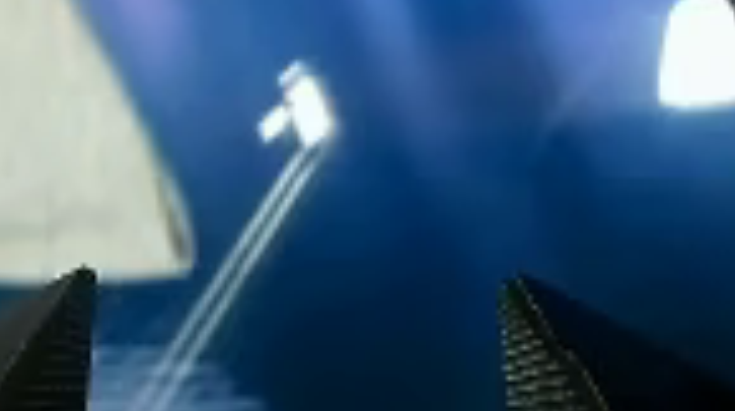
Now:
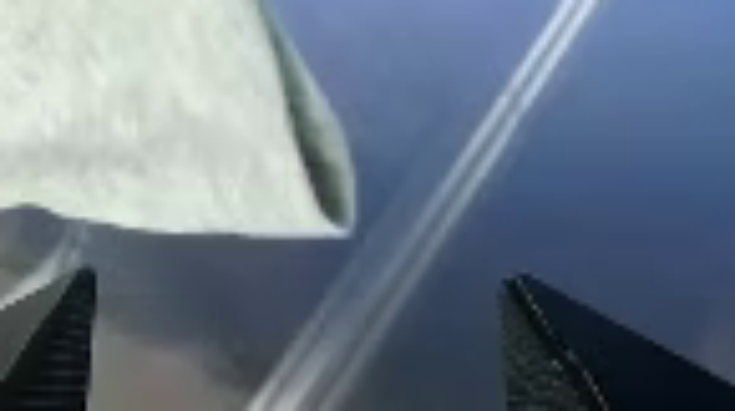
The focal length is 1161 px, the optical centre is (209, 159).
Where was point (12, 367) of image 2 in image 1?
on the gripper
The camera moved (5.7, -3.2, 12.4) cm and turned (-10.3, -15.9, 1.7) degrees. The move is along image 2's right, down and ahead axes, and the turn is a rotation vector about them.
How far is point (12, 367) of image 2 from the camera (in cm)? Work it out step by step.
Match in image 1: it moves with the camera, so can't triangulate
Estimated depth ≈ 13.8 cm
